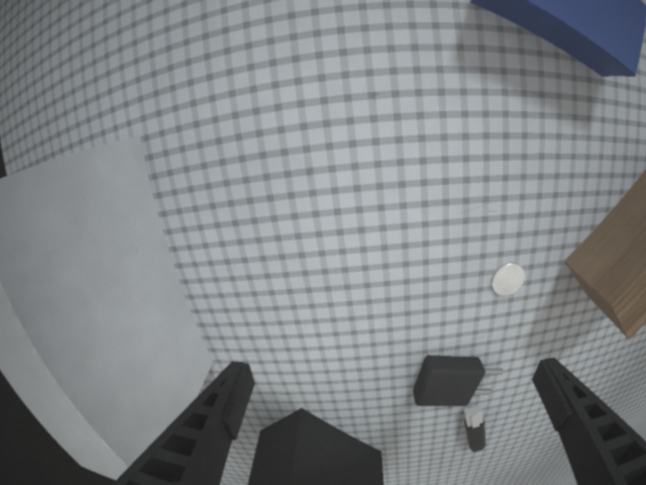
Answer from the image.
Find the real distance, not the image one, between the charger seen at column 450, row 380 and the box seen at column 80, row 300. [m] Format: JSON
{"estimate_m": 0.183}
Has the box seen at column 80, row 300 got more than 0.04 meters of space between it and the camera? Format: JSON
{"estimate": true}
Please tell me the depth of the plug seen at column 474, row 428 as seen from the camera. [m] Format: JSON
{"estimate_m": 0.184}
Say the depth of the charger seen at column 450, row 380. [m] Format: JSON
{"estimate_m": 0.162}
